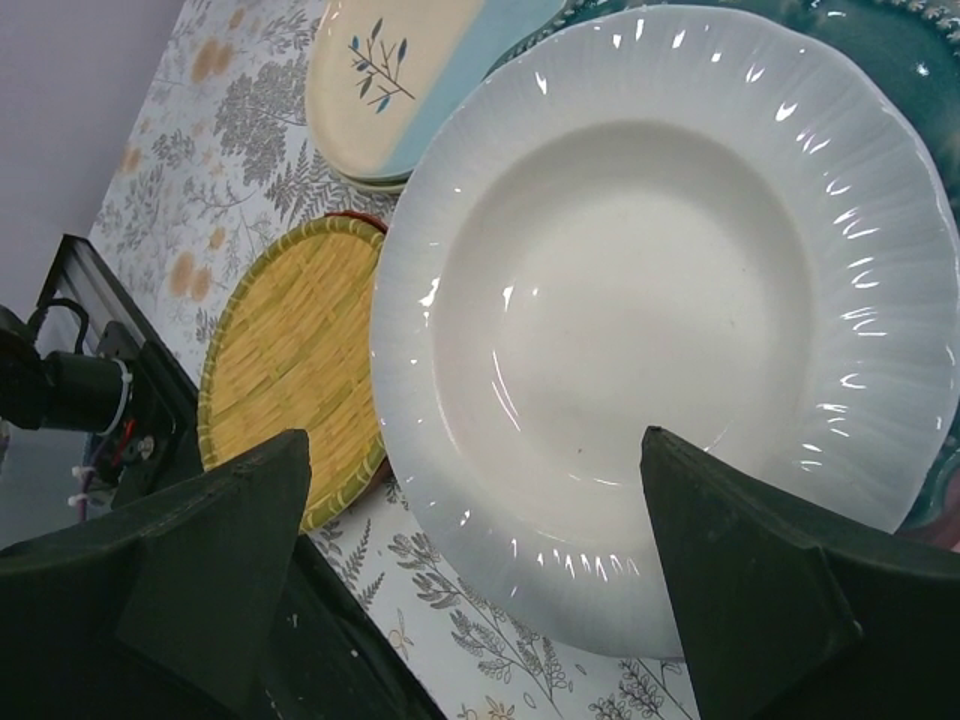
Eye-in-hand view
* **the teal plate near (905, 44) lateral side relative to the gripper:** right
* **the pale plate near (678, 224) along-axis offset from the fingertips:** 0.068 metres
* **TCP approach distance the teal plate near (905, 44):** 0.072 metres
